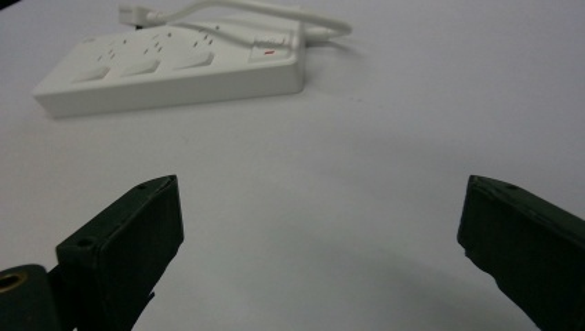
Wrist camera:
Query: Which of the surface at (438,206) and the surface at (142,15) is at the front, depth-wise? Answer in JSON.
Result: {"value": "surface at (438,206)"}
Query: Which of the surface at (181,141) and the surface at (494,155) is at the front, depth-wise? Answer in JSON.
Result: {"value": "surface at (494,155)"}
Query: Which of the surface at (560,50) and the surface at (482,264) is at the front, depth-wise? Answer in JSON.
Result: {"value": "surface at (482,264)"}
